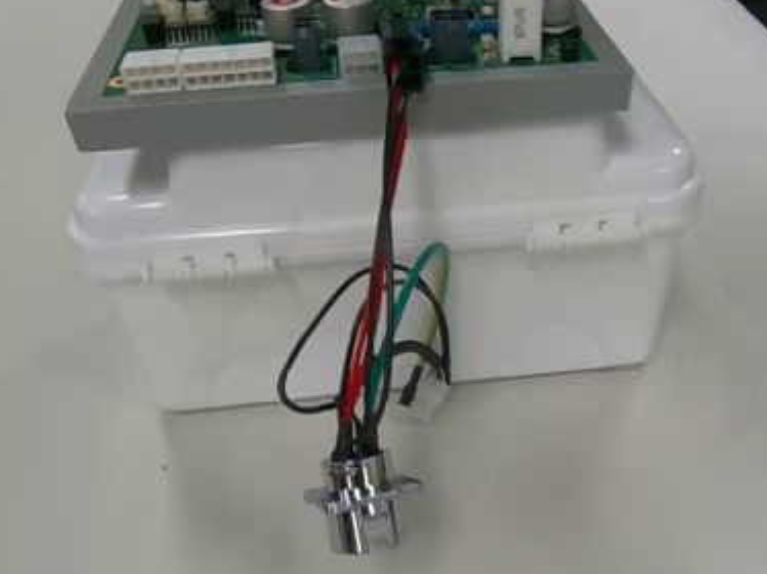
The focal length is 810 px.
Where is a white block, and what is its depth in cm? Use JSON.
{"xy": [519, 7], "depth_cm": 27.3}
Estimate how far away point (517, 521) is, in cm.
32.4
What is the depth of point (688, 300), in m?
0.430
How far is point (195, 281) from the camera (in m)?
0.315
